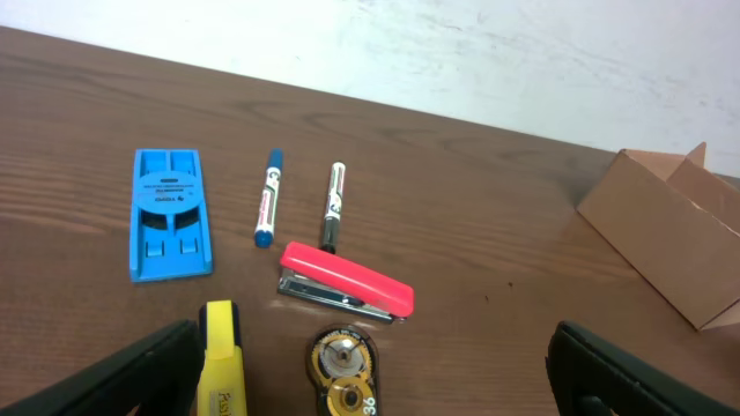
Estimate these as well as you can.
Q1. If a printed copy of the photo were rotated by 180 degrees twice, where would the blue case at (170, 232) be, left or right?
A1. Left

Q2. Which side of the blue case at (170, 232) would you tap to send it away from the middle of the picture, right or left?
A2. Right

